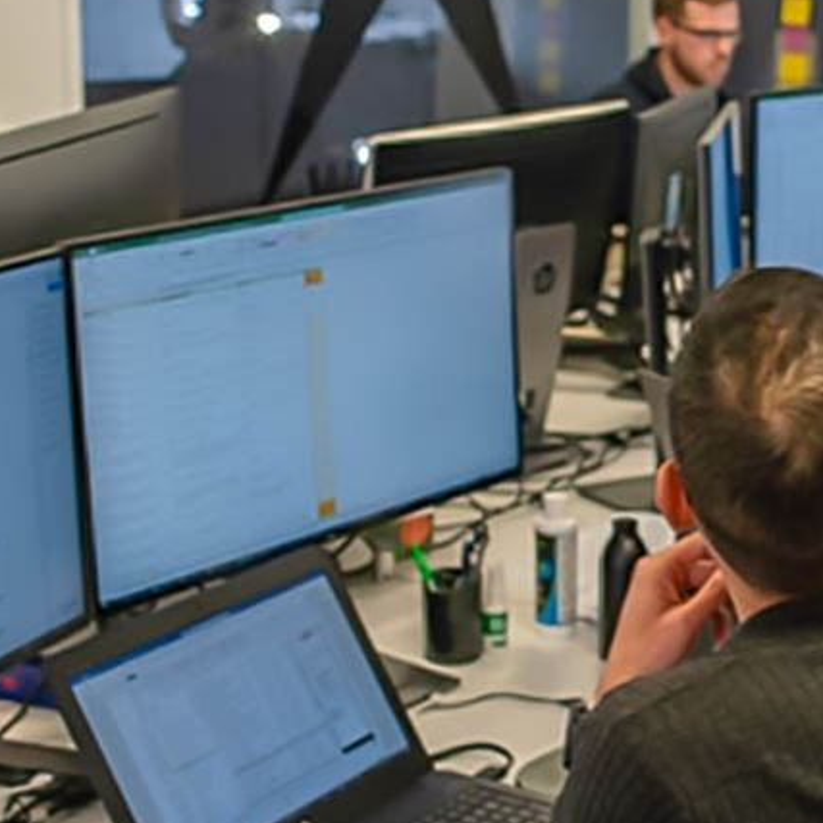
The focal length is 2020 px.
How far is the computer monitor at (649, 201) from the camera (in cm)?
322.9
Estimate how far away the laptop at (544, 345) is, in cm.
287.5
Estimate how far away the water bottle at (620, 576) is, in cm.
216.8
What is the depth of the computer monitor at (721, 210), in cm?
278.5
